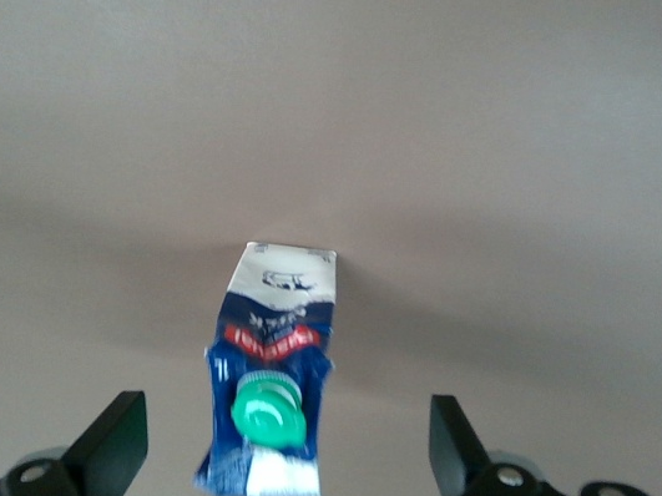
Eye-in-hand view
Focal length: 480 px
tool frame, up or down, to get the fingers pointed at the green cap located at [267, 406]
Down
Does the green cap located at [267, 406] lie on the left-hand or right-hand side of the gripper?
Left
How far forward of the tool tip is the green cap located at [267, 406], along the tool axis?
5.1 centimeters
